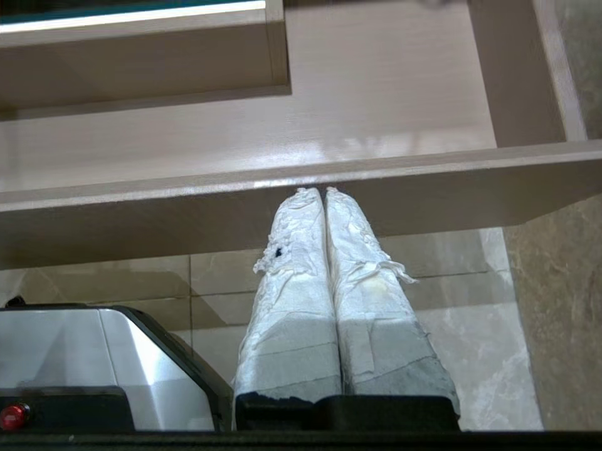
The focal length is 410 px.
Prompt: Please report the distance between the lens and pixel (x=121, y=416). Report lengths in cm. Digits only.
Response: 44.8

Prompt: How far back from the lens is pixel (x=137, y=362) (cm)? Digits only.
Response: 46.0

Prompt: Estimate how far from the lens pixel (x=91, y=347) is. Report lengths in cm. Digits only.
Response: 46.3

